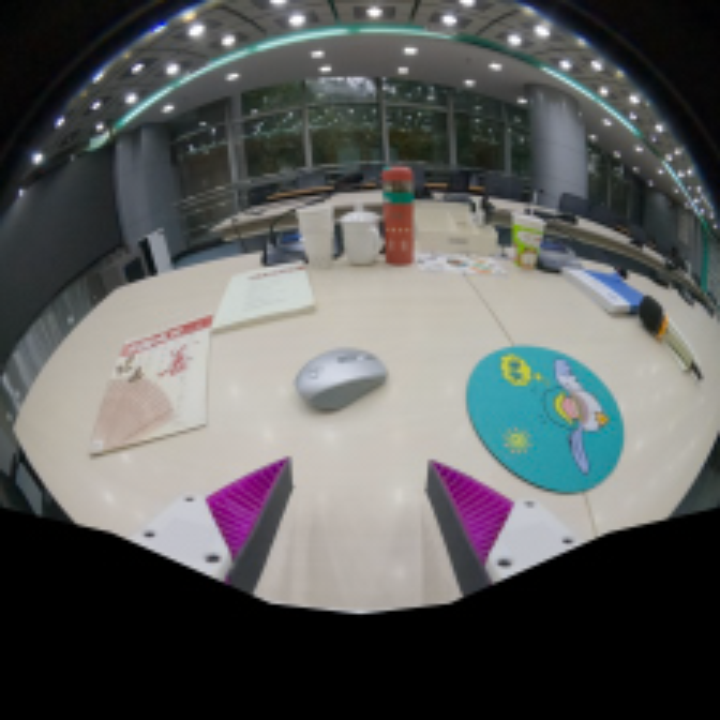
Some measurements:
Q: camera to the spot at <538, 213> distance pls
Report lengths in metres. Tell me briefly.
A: About 1.432 metres from the camera.
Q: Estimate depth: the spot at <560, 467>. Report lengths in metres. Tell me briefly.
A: Around 0.197 metres.
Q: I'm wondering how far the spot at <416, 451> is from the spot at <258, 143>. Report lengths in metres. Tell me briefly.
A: About 5.529 metres.
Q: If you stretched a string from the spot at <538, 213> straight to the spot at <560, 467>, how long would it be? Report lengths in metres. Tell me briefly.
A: About 1.943 metres.
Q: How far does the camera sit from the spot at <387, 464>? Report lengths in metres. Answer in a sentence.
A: I'd say 0.231 metres.
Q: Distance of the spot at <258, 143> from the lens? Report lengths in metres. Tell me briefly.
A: Approximately 3.631 metres.
